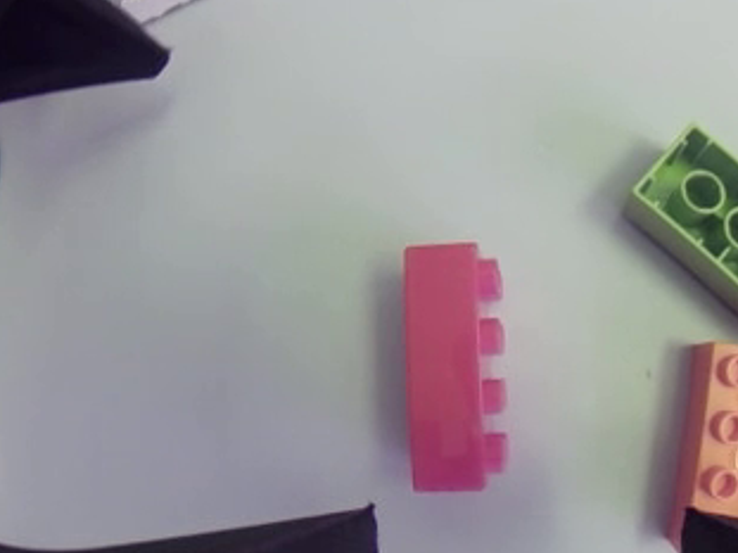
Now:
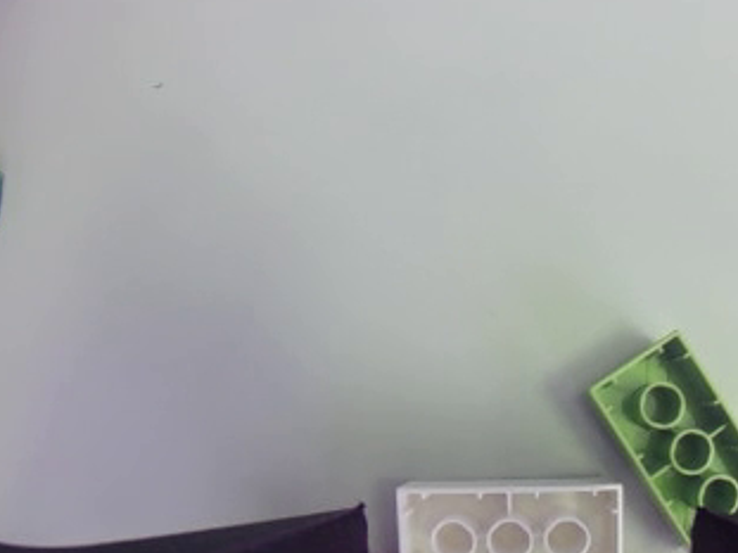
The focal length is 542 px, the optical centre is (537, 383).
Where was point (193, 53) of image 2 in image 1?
out of view
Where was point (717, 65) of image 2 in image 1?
out of view
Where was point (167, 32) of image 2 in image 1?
out of view
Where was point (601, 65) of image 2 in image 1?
out of view
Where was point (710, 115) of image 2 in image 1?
out of view
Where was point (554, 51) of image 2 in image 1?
out of view
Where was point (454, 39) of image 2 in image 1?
out of view
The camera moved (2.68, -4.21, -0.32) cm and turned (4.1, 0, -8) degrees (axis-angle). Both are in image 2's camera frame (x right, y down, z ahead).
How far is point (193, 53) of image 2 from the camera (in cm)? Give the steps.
In image 1: out of view, so can't triangulate
Estimated depth ~ 17.8 cm
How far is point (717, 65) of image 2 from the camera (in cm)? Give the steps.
In image 1: out of view, so can't triangulate
Estimated depth ~ 17.7 cm
